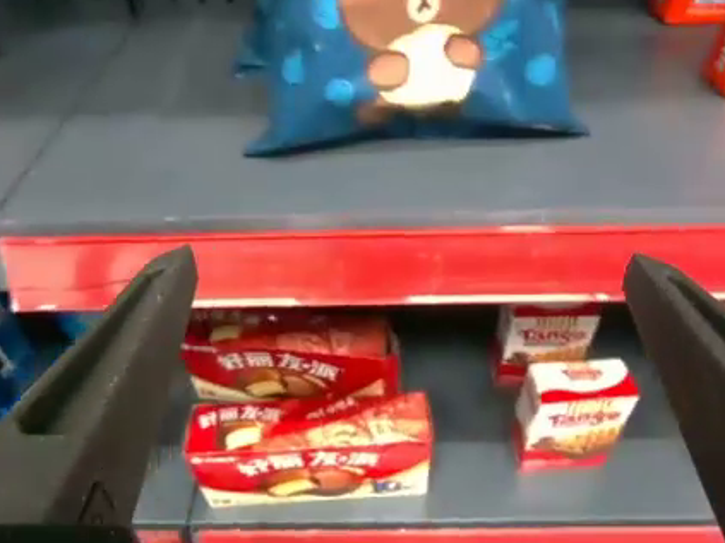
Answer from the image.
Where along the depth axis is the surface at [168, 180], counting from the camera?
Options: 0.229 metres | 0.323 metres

0.323 metres

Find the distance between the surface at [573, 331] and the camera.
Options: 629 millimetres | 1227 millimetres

629 millimetres

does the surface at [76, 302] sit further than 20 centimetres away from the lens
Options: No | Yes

Yes

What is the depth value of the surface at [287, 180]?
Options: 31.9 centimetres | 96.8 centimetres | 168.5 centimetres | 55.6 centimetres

31.9 centimetres

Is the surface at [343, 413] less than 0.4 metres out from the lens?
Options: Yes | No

No

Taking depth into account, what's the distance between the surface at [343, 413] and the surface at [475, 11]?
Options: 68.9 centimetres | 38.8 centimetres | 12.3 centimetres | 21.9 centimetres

38.8 centimetres

